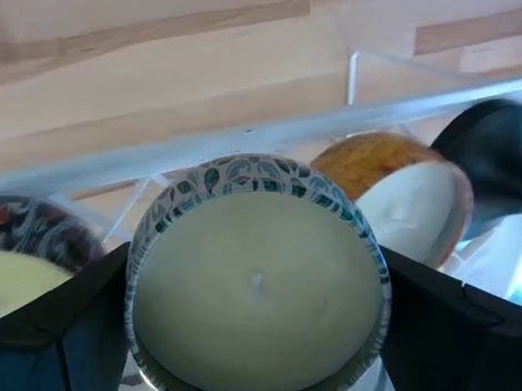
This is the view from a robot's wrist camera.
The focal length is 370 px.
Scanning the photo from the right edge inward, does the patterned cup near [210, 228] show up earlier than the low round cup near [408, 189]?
No
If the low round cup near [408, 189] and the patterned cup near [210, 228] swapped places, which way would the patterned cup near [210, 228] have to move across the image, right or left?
Right
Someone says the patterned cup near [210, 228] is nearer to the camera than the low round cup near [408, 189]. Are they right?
Yes
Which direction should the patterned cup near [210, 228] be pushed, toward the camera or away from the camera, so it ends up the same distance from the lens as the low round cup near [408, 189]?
Away from the camera
